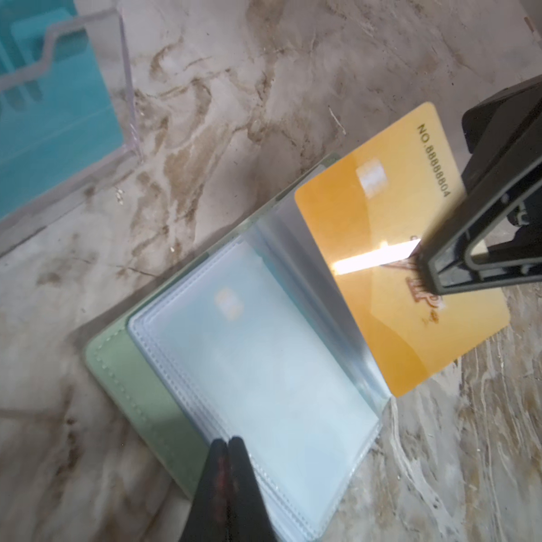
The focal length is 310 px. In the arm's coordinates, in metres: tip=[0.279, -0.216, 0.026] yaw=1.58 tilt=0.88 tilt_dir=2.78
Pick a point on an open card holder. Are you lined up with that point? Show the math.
Open card holder: pixel (126, 376)
Going straight down, the gripper lands at: (204, 454)
Offset right in the image ≈ -0.030 m
Offset up in the image ≈ 0.023 m
Image right, in the arm's axes = (cos(yaw), sin(yaw)) = (cos(1.58), sin(1.58)) = (-0.009, 1.000)
Image up, in the arm's axes = (-sin(yaw), cos(yaw)) = (-1.000, -0.009)
Move = offset right * image right + offset up * image up = -0.030 * (-0.009, 1.000) + 0.023 * (-1.000, -0.009) = (-0.023, -0.030) m
Target = tip + move = (0.279, -0.216) + (-0.023, -0.030) = (0.256, -0.246) m
Length of the move = sqrt((-0.023)^2 + (-0.030)^2) = 0.038 m
Lined up (within 0.02 m)? 0.038 >= 0.02, so no
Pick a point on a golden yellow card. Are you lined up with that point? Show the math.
Golden yellow card: pixel (404, 282)
Going straight down, the gripper lands at: (204, 454)
Offset right in the image ≈ 0.059 m
Offset up in the image ≈ 0.053 m
Image right, in the arm's axes = (cos(yaw), sin(yaw)) = (cos(1.58), sin(1.58)) = (-0.009, 1.000)
Image up, in the arm's axes = (-sin(yaw), cos(yaw)) = (-1.000, -0.009)
Move = offset right * image right + offset up * image up = 0.059 * (-0.009, 1.000) + 0.053 * (-1.000, -0.009) = (-0.054, 0.059) m
Target = tip + move = (0.279, -0.216) + (-0.054, 0.059) = (0.225, -0.157) m
Length of the move = sqrt((-0.054)^2 + 0.059^2) = 0.080 m
Lined up (within 0.02 m)? 0.080 >= 0.02, so no
